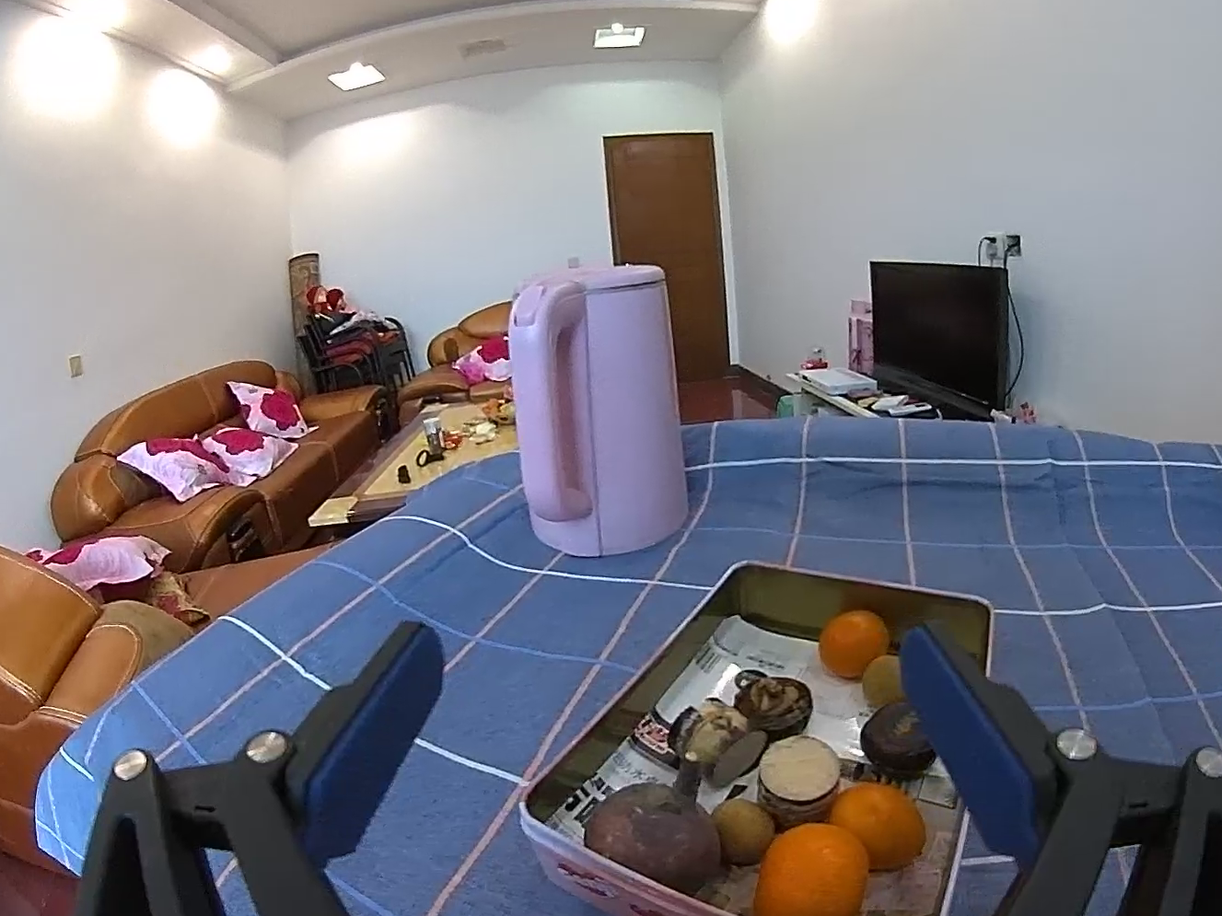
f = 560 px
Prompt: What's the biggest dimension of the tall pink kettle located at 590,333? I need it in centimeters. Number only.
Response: 21.4

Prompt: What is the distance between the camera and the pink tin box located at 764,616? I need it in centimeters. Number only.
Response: 32.6

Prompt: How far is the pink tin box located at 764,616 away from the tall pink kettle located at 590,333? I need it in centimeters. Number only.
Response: 22.1

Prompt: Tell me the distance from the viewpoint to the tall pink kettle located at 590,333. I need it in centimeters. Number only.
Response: 38.2

